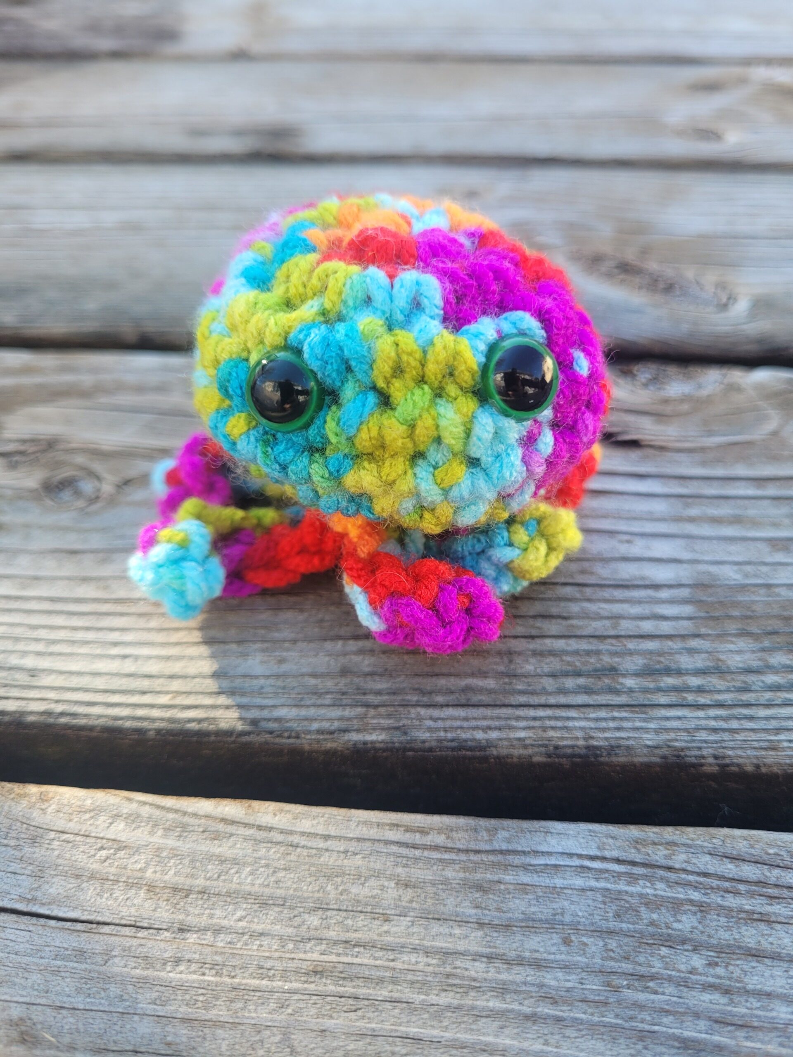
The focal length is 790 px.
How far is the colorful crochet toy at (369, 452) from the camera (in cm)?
16.9
